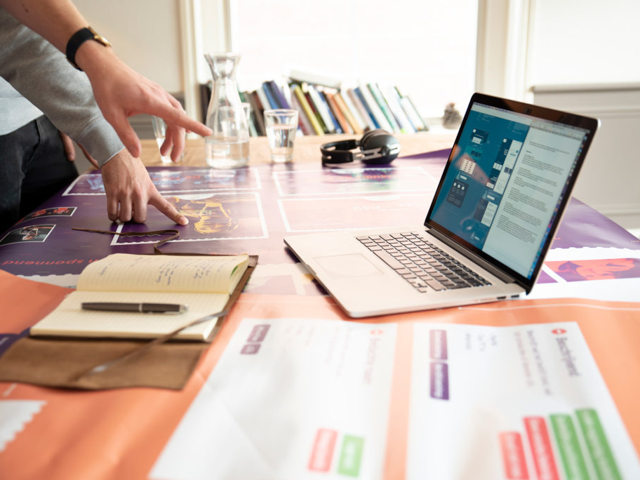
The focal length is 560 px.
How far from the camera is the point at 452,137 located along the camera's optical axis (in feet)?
5.69

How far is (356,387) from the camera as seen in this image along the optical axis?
509mm

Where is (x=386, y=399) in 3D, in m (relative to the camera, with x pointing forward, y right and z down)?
(0.49, 0.06, 0.14)

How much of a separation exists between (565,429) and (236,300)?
398mm

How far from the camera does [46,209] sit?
1127 mm

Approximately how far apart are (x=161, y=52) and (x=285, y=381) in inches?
99.2

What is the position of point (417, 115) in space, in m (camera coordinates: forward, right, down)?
(2.79, 0.49, -0.63)

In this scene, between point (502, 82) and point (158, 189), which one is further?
point (502, 82)

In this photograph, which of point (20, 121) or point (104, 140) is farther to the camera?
point (20, 121)

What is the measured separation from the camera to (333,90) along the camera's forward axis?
2.77m

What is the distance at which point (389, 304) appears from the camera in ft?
2.13

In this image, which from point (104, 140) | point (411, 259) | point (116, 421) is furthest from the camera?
point (104, 140)

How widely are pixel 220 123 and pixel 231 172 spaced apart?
0.42 ft

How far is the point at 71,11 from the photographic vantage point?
88cm

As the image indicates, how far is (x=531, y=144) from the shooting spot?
2.33ft

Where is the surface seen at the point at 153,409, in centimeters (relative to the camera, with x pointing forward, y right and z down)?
(48, -14, 15)

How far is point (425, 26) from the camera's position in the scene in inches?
115

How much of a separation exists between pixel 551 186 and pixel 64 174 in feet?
4.25

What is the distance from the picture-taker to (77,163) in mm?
2815

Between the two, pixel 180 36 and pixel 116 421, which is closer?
pixel 116 421

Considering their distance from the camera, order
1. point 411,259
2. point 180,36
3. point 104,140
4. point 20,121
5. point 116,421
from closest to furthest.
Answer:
point 116,421, point 411,259, point 104,140, point 20,121, point 180,36

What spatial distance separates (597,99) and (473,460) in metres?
2.88

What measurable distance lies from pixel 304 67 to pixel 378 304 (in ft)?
8.18
